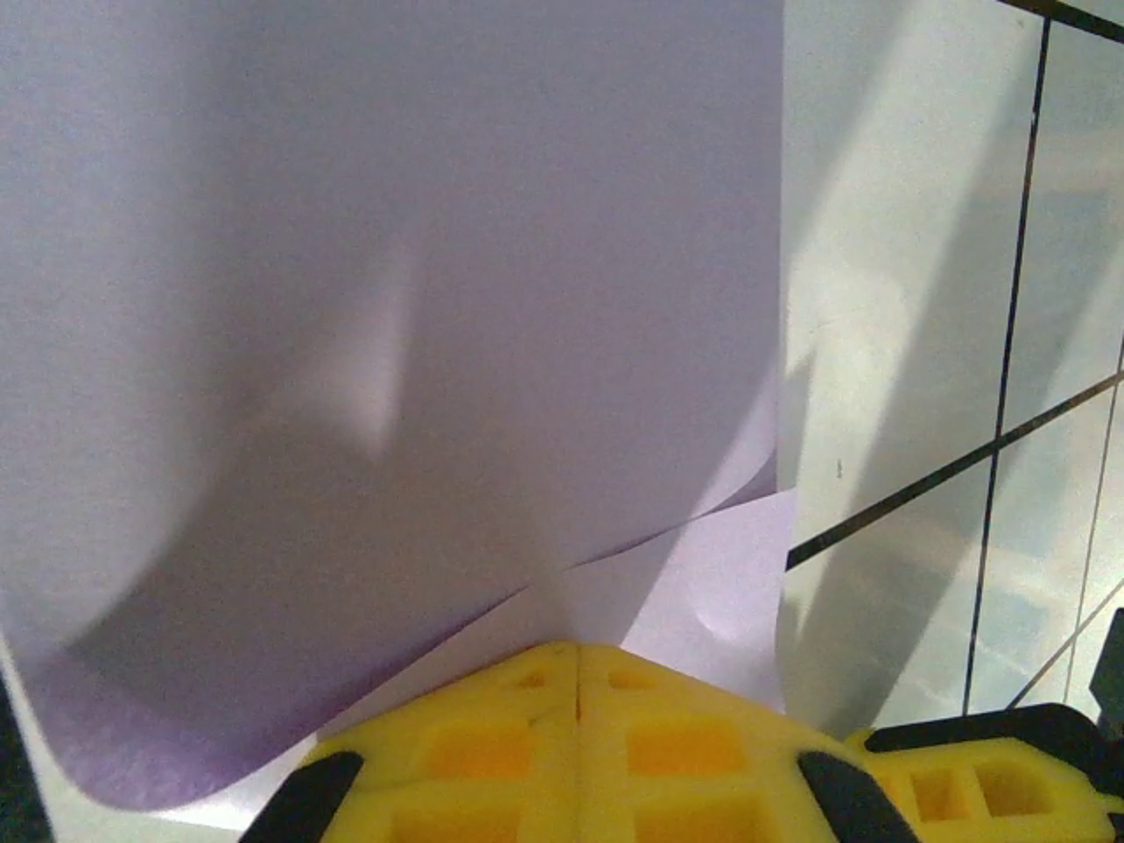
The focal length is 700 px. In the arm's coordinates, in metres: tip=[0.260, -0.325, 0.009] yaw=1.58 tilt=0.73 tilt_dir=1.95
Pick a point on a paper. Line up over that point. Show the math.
Paper: pixel (689, 598)
Going straight down, the gripper lands at: (561, 673)
Gap right in the picture ~ 0.026 m
Gap up in the picture ~ 0.004 m
Picture right, in the arm's axes = (cos(yaw), sin(yaw)) = (cos(1.58), sin(1.58)) = (-0.009, 1.000)
Picture up, in the arm's axes = (-sin(yaw), cos(yaw)) = (-1.000, -0.009)
Move = gap right * picture right + gap up * picture up = 0.026 * (-0.009, 1.000) + 0.004 * (-1.000, -0.009) = (-0.004, 0.026) m
Goal = tip + move = (0.260, -0.325) + (-0.004, 0.026) = (0.256, -0.299) m
Length of the move = sqrt((-0.004)**2 + 0.026**2) = 0.026 m
Already lined up (within 0.02 m)? 0.026 >= 0.02, so no
